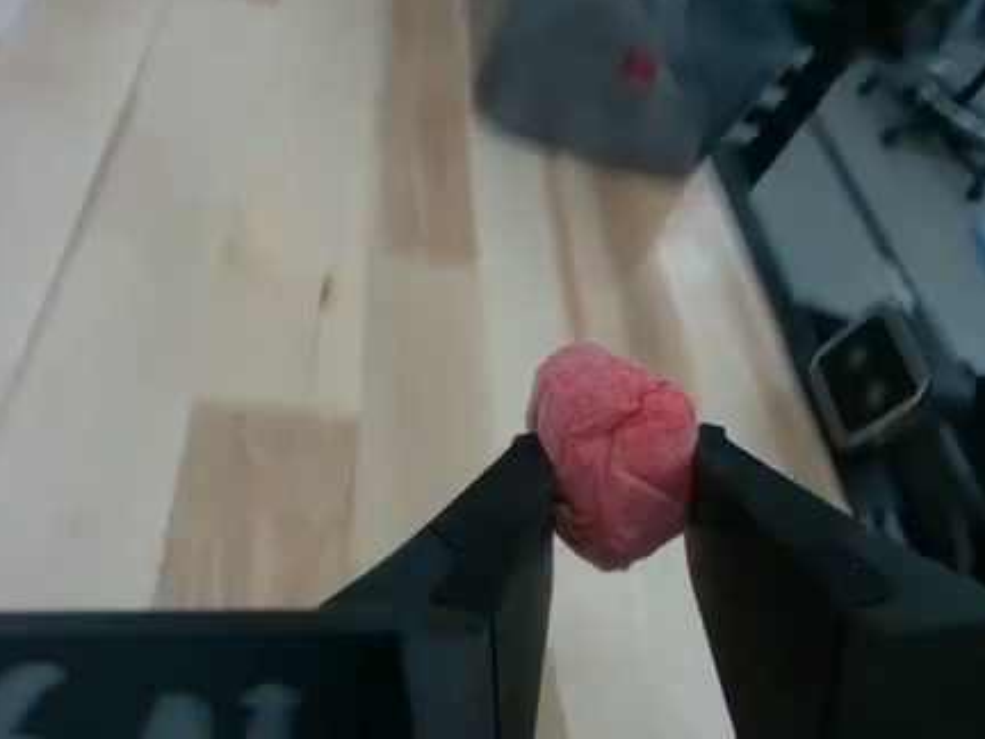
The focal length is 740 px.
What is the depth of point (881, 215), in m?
2.466
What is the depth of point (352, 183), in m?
0.294
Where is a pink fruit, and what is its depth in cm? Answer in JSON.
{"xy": [612, 450], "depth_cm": 9.8}
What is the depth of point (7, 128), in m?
0.246
